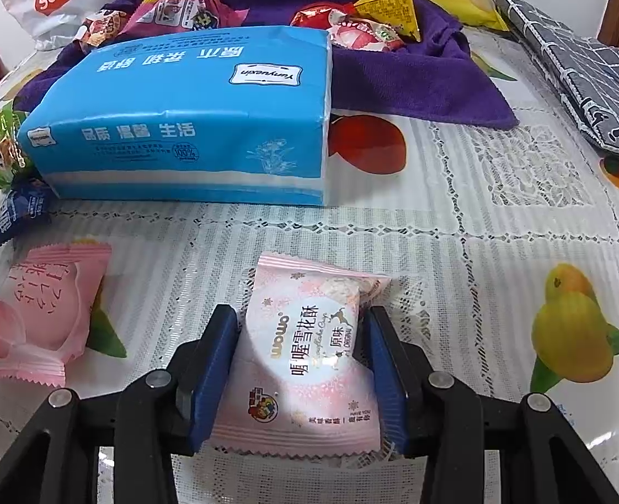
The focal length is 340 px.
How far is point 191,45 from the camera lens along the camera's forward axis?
0.438ft

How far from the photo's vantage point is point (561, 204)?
15.7 cm

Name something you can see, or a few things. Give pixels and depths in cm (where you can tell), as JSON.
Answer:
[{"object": "grey checked pouch", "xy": [609, 85]}, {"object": "pale pink snowflake-crisp packet", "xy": [306, 351], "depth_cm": 9.9}]

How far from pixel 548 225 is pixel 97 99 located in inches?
9.06

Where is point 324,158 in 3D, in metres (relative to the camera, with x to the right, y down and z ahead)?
(0.006, -0.035, 0.125)

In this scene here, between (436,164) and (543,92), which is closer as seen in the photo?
(436,164)

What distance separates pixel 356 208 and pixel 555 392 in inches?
4.81

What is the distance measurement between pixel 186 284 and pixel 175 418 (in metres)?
0.07

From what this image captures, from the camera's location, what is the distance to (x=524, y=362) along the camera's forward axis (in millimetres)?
112

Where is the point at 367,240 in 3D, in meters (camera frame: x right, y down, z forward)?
(0.025, -0.005, 0.146)

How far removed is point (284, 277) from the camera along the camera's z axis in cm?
12.2

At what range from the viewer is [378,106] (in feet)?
0.64

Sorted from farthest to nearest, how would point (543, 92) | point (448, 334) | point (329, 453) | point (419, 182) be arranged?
1. point (543, 92)
2. point (419, 182)
3. point (448, 334)
4. point (329, 453)

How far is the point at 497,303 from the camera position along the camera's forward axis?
0.420ft

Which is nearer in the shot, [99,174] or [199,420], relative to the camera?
[199,420]

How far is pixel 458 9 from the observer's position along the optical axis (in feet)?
0.97

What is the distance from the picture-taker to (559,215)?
0.502ft

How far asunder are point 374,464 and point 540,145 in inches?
8.53
